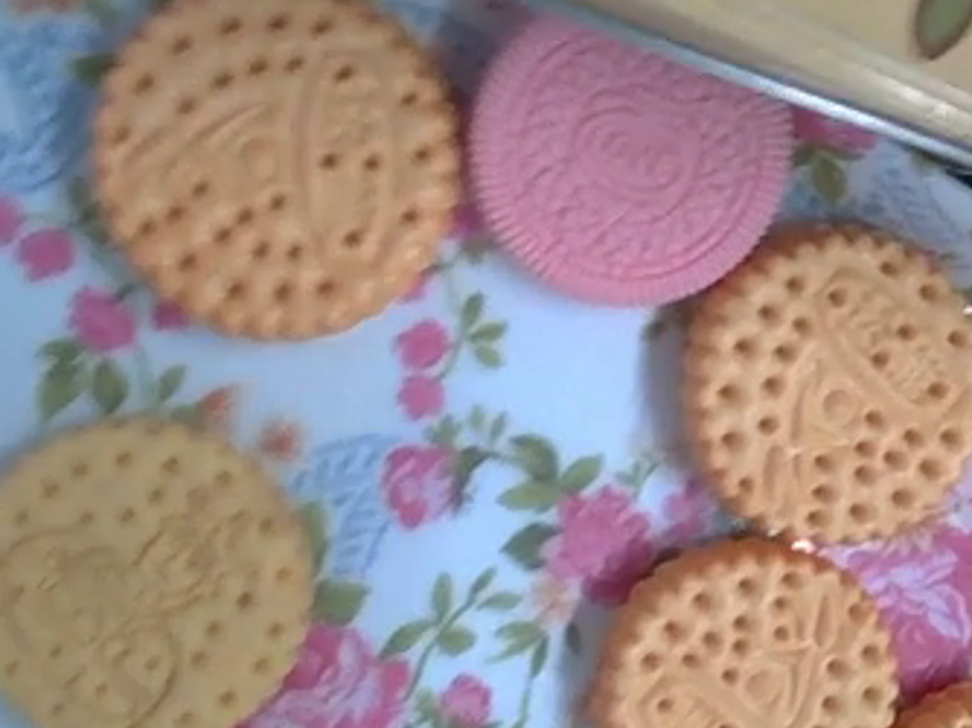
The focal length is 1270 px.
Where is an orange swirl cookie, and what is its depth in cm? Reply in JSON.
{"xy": [280, 176], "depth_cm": 16.6}
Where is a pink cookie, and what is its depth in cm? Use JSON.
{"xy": [630, 152], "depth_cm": 17.3}
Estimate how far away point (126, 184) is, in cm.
16.3
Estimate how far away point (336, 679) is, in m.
0.189
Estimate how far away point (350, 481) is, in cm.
18.5
